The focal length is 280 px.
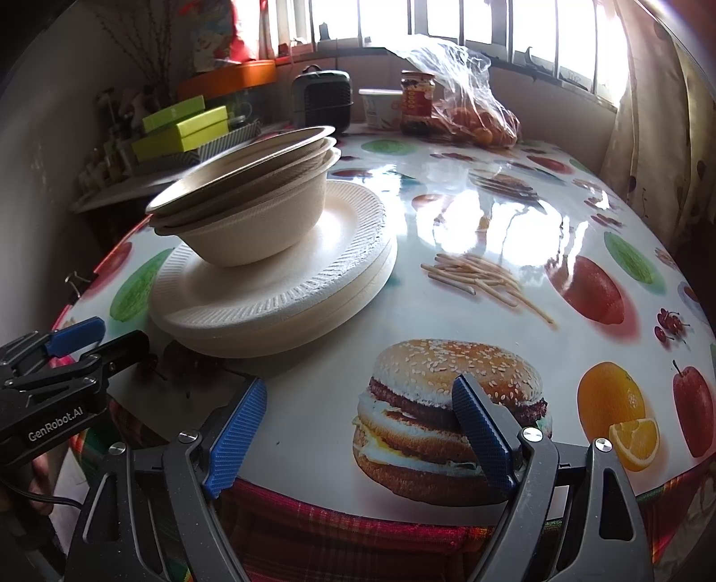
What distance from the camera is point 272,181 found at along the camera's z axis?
11.3 cm

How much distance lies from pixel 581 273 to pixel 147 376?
326 millimetres

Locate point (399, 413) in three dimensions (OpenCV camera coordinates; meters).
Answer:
(0.019, 0.048, 0.115)

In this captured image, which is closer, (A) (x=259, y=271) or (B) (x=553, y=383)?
(B) (x=553, y=383)

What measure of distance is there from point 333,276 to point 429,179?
23.0cm

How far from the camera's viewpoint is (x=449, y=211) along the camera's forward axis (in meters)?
0.234

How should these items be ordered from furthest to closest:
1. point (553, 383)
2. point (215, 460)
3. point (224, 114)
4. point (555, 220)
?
point (224, 114) → point (555, 220) → point (553, 383) → point (215, 460)

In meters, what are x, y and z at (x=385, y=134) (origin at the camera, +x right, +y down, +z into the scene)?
(0.053, -0.326, 0.456)

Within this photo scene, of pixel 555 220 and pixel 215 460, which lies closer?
pixel 215 460

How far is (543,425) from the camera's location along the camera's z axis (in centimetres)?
10.2

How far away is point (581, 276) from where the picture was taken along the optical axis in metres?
0.171

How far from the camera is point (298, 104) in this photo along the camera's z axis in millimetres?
390

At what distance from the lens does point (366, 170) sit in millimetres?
310

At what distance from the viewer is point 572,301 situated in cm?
15.4

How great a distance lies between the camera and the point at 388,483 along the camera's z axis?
0.310 ft

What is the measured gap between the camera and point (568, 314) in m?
0.146

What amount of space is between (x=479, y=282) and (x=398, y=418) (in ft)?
0.347

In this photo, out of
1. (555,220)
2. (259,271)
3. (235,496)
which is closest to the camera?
(235,496)

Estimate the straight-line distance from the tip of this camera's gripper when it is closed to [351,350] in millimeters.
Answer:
17

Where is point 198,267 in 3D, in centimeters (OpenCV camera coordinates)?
(-11.6, -2.7, 17.6)

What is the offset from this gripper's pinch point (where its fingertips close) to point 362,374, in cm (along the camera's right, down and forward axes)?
(0.1, -0.3, 0.0)

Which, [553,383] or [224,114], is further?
[224,114]

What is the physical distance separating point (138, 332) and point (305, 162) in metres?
0.138

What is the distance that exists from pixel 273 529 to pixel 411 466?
0.066 m

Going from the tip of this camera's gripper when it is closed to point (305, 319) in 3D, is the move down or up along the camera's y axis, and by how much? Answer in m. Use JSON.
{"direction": "up", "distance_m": 0.030}

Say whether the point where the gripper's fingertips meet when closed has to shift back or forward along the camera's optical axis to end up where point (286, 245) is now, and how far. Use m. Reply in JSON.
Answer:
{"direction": "forward", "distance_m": 0.027}

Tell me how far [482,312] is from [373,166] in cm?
25.4
